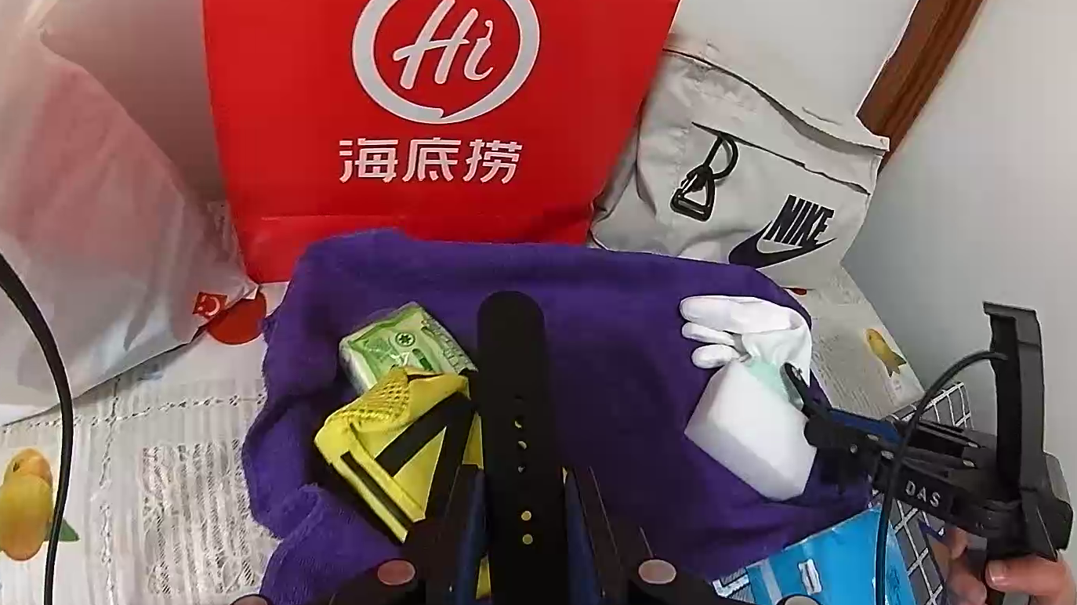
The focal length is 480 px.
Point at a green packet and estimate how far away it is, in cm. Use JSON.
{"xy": [411, 339], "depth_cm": 23.5}
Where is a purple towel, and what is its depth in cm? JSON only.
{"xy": [629, 385], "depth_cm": 29.4}
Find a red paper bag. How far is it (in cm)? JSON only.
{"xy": [441, 3], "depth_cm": 16.4}
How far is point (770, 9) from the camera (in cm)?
34.1
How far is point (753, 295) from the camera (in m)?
0.346
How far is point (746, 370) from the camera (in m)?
0.270
